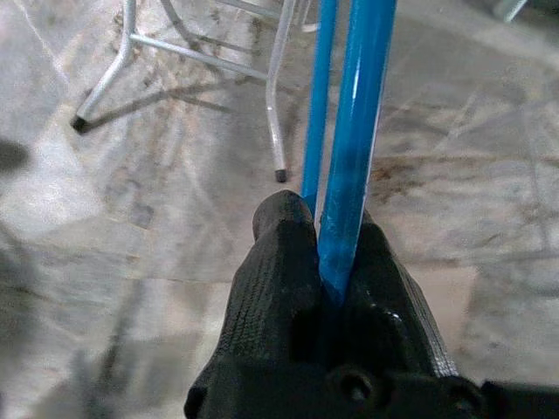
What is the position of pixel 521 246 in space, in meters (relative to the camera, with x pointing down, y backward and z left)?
(0.110, -0.932, -0.645)

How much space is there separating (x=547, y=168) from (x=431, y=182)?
1.361 feet

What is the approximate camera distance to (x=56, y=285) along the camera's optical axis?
26.75 inches

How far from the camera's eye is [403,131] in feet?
3.266

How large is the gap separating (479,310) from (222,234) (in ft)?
2.105

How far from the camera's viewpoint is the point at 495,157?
1.032m

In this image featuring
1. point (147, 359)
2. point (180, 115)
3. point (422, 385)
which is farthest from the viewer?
point (180, 115)

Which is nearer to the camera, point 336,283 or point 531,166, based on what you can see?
point 336,283

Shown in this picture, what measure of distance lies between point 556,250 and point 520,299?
0.200 m

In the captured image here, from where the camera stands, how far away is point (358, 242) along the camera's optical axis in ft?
0.226

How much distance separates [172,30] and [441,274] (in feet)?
3.110

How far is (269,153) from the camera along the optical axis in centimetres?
87.9

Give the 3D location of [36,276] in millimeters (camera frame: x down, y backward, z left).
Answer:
(136, -678, 463)

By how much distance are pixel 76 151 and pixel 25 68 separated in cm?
25.9

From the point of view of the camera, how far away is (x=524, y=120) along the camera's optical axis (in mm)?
1121

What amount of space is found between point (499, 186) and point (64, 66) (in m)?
1.183

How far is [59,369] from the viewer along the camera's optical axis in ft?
2.062

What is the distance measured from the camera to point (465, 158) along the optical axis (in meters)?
1.006

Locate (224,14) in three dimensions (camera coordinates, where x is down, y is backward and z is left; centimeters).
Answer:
(-55.5, -102.9, 15.7)

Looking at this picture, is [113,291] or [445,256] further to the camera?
[445,256]

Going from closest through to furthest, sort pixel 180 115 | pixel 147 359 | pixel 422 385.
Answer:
pixel 422 385 < pixel 147 359 < pixel 180 115

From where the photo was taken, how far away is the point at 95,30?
92.0 centimetres

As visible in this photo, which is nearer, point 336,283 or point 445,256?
point 336,283
